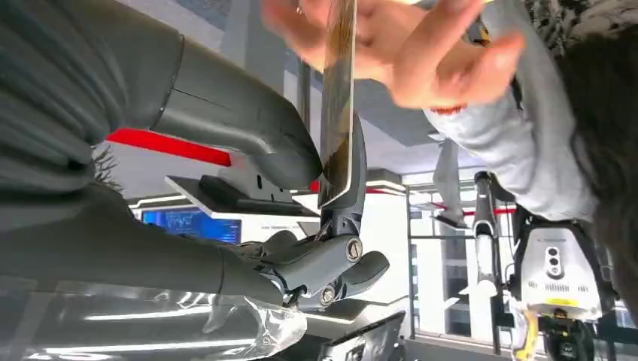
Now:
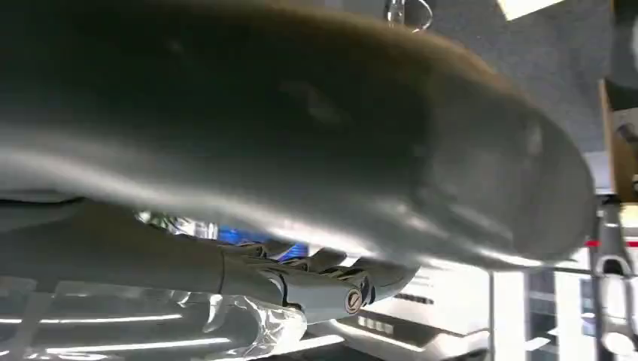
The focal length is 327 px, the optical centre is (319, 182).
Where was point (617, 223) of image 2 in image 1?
[486, 194]
